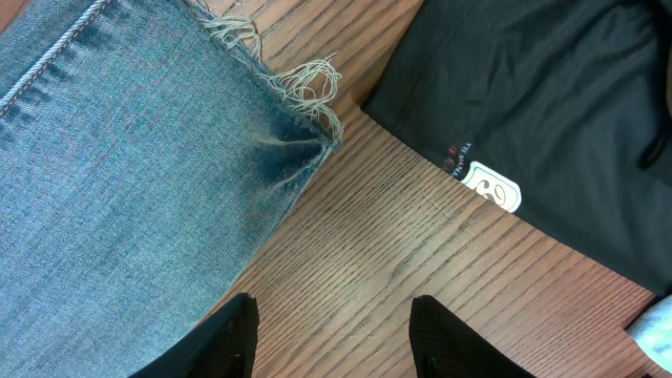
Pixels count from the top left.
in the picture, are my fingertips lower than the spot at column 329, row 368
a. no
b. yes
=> a
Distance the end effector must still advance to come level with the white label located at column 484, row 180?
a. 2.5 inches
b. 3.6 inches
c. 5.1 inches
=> b
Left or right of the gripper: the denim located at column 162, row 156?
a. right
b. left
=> b
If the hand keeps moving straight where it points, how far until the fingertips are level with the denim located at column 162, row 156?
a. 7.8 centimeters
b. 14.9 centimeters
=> a
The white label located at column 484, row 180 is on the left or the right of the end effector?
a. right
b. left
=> a
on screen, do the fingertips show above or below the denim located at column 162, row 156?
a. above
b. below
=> b
